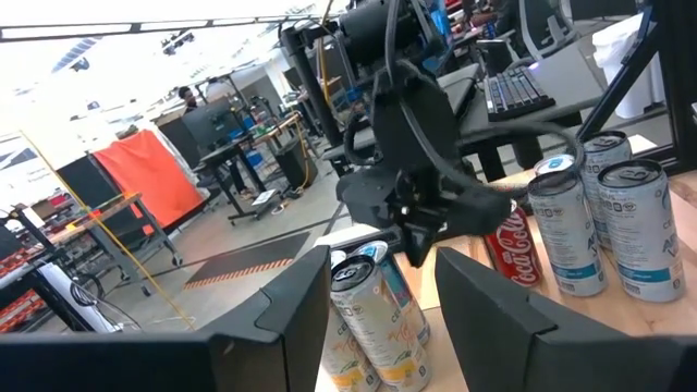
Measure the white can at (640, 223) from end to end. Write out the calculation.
Real size ≈ 15.9 cm
Edge pixels: (629, 161), (655, 301)
Apparent size = √((655 − 629)² + (301 − 161)²) = 142 px
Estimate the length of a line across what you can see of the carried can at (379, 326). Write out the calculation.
Real size ≈ 5.1 cm
Edge pixels: (356, 339), (402, 315)
Apparent size = √((402 − 356)² + (339 − 315)²) = 52 px
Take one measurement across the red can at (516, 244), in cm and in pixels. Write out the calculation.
Real size ≈ 5.8 cm
Edge pixels: (489, 253), (533, 240)
Apparent size = √((533 − 489)² + (253 − 240)²) = 46 px
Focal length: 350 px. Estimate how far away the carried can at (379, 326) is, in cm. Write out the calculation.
Depth = focal length × real size ÷ apparent size = 350 × 5.1 ÷ 52 = 34.3 cm
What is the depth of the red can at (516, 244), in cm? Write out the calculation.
Depth = focal length × real size ÷ apparent size = 350 × 5.8 ÷ 46 = 44.1 cm
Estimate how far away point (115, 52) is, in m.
4.80
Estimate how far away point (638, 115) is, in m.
2.46
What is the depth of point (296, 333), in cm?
6.4
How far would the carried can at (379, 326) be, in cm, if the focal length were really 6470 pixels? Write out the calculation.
Depth = focal length × real size ÷ apparent size = 6470 × 5.1 ÷ 52 = 634.6 cm
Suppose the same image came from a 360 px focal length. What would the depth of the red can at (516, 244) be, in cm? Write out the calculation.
Depth = focal length × real size ÷ apparent size = 360 × 5.8 ÷ 46 = 45.4 cm
